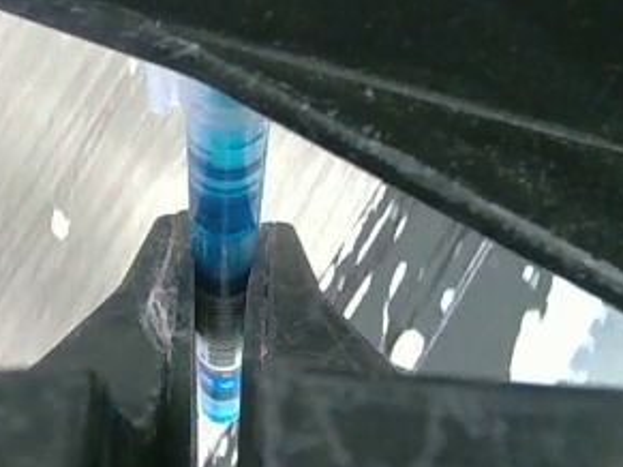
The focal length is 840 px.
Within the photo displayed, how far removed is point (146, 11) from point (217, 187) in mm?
49

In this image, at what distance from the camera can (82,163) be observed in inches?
14.64

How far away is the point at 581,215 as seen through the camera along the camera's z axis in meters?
0.073

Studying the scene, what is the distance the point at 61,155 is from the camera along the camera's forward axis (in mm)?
369

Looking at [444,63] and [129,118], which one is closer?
[444,63]

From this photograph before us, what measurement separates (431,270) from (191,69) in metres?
0.355

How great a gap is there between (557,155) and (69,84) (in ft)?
1.085

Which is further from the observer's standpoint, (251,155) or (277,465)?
(251,155)

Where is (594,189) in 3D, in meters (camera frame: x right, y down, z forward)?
(0.023, -0.004, 0.071)

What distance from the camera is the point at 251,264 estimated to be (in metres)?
0.124

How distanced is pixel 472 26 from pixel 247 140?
0.047 m

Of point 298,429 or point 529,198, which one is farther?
point 529,198

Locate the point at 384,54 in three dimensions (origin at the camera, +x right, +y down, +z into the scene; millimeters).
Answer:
(6, -14, 65)

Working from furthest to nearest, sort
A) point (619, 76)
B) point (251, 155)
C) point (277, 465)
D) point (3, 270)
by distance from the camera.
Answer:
point (3, 270) → point (251, 155) → point (619, 76) → point (277, 465)

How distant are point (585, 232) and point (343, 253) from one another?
0.333 m

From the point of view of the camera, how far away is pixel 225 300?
0.130 meters

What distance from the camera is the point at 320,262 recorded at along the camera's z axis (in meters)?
0.403

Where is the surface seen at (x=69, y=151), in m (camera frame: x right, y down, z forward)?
(-0.109, -0.037, 0.370)

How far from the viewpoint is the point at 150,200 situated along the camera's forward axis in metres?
0.381

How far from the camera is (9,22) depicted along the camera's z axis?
14.11 inches

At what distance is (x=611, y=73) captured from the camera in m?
0.063

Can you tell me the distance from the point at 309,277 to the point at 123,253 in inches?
10.91

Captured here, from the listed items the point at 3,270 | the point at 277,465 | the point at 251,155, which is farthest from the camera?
the point at 3,270
